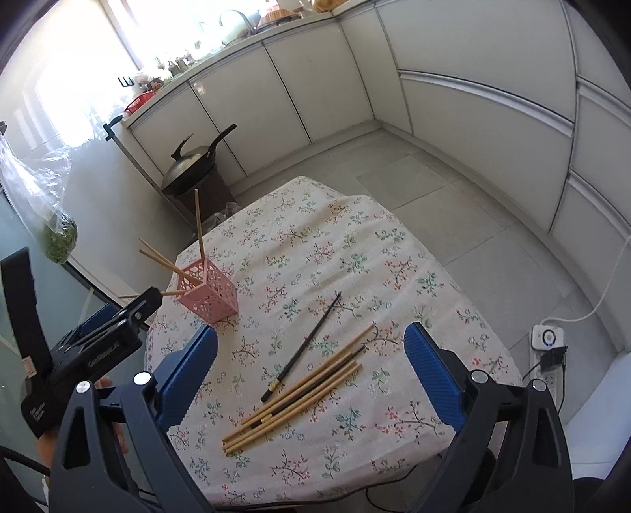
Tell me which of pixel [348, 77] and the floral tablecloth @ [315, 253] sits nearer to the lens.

floral tablecloth @ [315, 253]

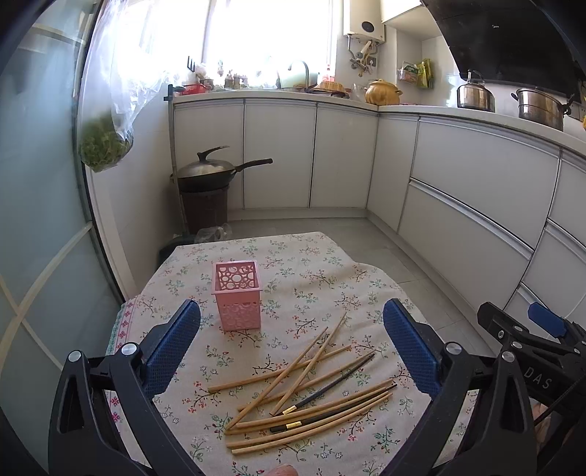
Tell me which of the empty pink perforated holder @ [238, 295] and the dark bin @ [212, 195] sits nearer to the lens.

empty pink perforated holder

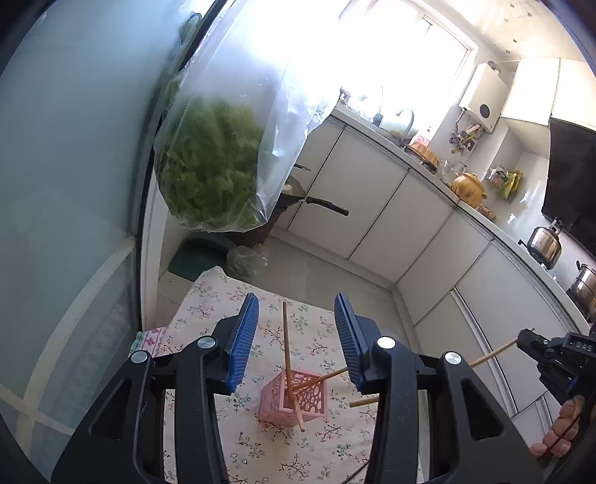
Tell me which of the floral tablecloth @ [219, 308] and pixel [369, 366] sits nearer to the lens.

pixel [369, 366]

